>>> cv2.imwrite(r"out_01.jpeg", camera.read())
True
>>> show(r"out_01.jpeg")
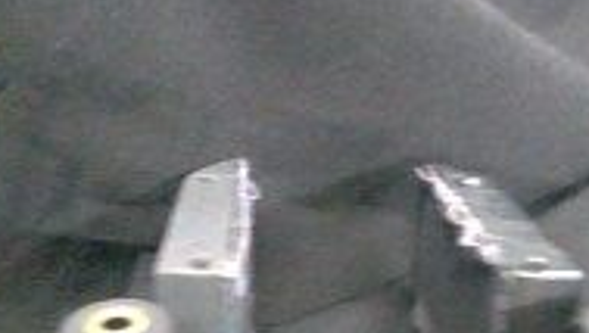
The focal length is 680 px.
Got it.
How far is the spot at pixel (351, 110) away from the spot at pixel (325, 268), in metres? 0.033 m.
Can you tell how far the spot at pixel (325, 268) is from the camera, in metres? 0.129 m.
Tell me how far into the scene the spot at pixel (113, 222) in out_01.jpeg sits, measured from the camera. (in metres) 0.120 m.
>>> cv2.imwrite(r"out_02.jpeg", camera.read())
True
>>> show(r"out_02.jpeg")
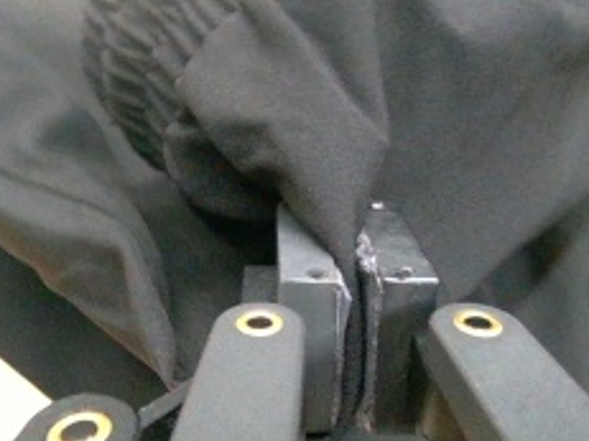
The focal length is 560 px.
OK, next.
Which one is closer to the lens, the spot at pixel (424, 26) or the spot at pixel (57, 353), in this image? The spot at pixel (424, 26).
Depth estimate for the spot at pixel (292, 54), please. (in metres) 0.102 m.
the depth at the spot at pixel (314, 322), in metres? 0.083 m.
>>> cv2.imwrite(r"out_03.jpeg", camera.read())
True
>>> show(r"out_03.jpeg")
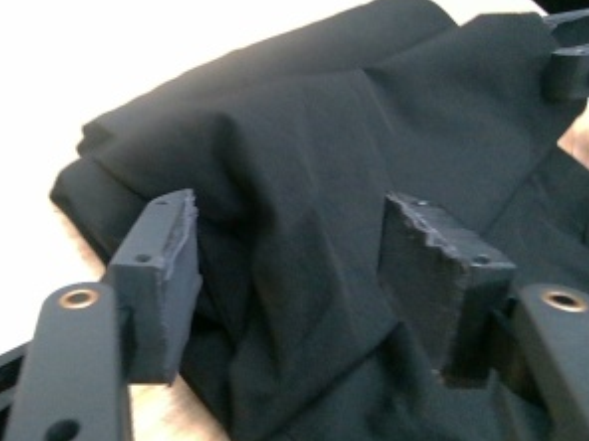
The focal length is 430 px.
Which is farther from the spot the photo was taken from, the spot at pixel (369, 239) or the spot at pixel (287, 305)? The spot at pixel (369, 239).
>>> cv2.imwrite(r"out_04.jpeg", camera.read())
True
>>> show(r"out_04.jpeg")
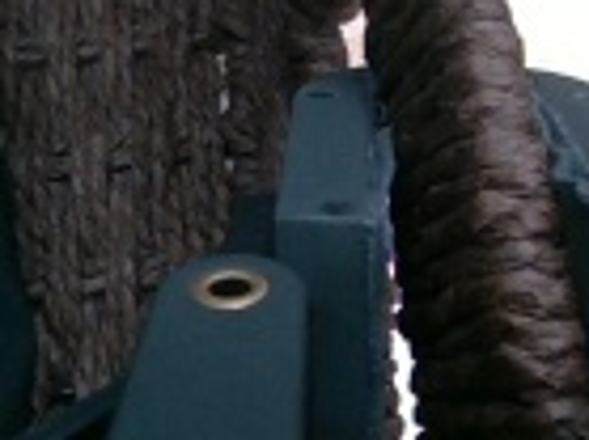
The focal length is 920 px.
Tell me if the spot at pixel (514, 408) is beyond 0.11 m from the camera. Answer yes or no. No.
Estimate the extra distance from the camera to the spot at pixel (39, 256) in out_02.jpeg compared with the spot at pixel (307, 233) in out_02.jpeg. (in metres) 0.070 m.
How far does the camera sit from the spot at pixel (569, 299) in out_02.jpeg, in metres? 0.255 m.
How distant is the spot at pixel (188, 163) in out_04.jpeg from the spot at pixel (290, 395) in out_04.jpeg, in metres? 0.137 m.
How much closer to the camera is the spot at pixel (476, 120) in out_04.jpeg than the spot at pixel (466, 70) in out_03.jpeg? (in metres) 0.136 m.
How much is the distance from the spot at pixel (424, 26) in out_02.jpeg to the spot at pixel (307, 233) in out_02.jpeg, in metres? 0.052 m.
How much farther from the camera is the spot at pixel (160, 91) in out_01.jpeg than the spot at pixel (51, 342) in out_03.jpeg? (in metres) 0.068 m.
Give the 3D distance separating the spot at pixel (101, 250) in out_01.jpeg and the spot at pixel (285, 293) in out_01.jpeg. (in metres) 0.034 m.
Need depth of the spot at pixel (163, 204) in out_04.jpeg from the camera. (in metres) 0.194 m.
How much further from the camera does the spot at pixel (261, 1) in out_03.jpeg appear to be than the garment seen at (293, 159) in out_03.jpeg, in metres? 0.103 m.
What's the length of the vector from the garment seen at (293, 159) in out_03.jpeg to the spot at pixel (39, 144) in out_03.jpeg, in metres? 0.096 m.
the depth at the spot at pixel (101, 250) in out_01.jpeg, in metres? 0.118 m.
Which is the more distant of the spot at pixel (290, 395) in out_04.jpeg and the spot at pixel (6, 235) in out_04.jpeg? The spot at pixel (6, 235) in out_04.jpeg.
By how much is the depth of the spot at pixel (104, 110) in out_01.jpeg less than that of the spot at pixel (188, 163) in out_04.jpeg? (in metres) 0.075 m.
